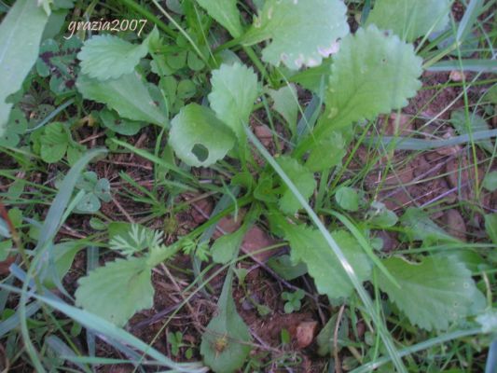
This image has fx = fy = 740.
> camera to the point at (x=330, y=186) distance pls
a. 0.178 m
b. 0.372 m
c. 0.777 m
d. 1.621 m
b. 0.372 m
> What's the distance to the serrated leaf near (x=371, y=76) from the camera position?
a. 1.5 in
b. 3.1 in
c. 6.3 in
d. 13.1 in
d. 13.1 in
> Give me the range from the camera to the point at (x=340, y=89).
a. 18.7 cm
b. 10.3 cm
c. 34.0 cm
c. 34.0 cm
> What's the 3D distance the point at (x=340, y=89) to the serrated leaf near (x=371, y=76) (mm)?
16 mm
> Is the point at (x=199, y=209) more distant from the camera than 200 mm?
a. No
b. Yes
b. Yes
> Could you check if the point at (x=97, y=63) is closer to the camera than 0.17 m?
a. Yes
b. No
b. No
